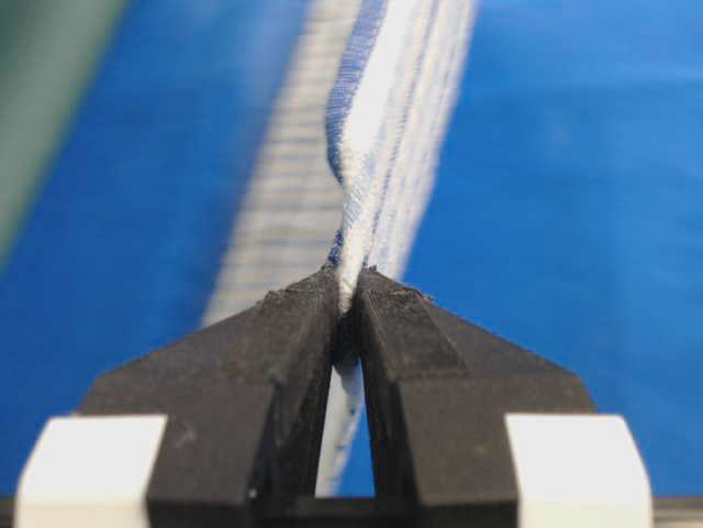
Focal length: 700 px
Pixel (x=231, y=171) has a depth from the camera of 40 cm.
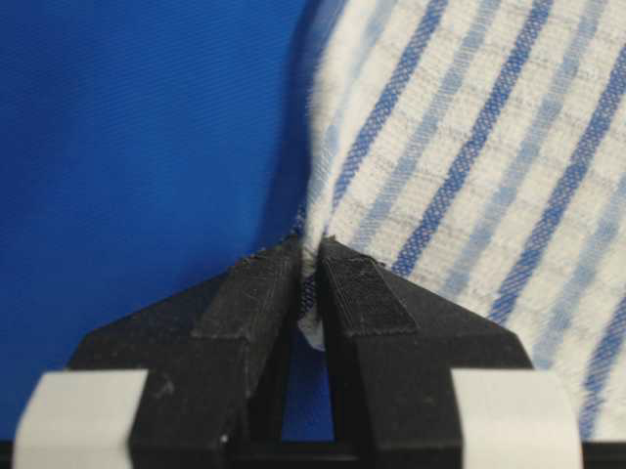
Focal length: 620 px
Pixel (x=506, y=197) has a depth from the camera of 16 cm.
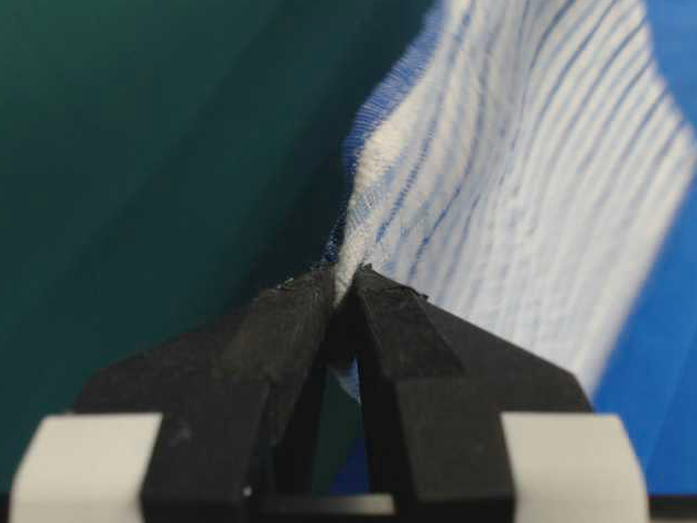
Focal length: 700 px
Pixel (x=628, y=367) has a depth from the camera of 36 cm.
